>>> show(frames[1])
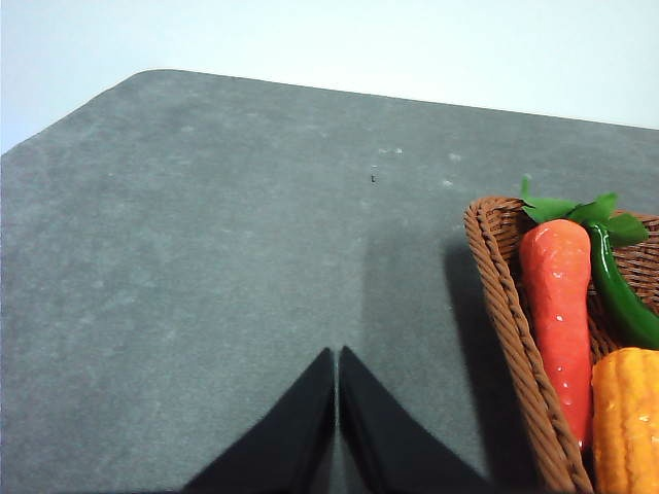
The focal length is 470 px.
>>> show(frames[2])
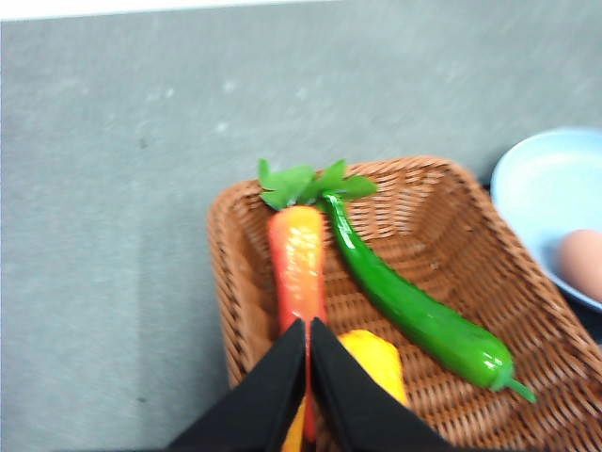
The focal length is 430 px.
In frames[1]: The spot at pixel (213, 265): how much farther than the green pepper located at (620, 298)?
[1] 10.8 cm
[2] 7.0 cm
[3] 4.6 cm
[3] 4.6 cm
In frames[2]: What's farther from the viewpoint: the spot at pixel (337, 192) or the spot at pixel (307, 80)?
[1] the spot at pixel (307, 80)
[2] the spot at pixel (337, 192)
[1] the spot at pixel (307, 80)
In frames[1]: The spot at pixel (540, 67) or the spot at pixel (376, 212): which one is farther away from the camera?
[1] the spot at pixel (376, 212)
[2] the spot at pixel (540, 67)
[2] the spot at pixel (540, 67)
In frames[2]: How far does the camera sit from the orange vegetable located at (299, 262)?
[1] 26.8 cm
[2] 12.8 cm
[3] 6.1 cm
[1] 26.8 cm
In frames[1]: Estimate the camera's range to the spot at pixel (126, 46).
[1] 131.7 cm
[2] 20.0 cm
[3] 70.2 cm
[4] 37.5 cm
[3] 70.2 cm
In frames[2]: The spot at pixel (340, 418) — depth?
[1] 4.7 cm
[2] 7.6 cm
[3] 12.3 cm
[2] 7.6 cm
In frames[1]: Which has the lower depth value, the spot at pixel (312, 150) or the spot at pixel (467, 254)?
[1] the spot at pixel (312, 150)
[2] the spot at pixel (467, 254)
[2] the spot at pixel (467, 254)
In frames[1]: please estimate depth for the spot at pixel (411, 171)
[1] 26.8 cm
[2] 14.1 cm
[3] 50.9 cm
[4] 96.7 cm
[3] 50.9 cm
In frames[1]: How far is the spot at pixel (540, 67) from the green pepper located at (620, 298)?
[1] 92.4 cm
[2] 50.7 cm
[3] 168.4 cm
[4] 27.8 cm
[2] 50.7 cm
